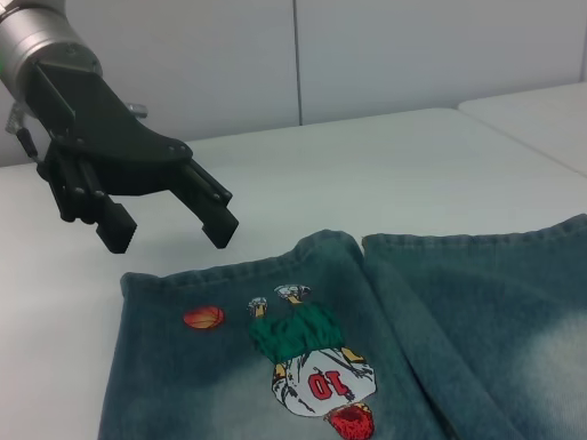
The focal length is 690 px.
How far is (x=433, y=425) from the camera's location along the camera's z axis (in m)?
0.34

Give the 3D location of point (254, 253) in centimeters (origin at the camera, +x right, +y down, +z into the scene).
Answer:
(-3.2, 2.7, 56.1)

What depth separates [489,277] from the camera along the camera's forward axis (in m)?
0.48

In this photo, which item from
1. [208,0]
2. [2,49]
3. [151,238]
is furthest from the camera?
[208,0]

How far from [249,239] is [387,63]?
373 mm

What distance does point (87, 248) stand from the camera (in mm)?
591

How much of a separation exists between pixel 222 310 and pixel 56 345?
111 millimetres

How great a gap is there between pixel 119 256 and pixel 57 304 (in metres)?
0.08

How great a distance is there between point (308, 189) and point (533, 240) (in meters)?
0.23

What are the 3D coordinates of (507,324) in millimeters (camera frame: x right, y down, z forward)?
(135, 66, 438)

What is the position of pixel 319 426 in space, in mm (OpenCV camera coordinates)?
(14, 111, 370)

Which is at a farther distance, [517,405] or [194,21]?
[194,21]

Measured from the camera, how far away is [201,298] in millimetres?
494

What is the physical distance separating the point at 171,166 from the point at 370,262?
162mm

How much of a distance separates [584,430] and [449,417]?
72 millimetres

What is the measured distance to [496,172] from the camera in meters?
0.68

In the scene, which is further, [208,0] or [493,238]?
[208,0]

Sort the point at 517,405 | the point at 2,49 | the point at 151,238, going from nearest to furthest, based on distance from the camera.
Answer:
1. the point at 517,405
2. the point at 2,49
3. the point at 151,238

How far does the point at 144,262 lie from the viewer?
56.0cm

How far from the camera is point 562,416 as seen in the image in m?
0.36

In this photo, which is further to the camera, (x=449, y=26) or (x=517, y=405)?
(x=449, y=26)

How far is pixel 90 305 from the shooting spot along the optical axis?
504 mm

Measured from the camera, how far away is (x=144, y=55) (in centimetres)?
78.8
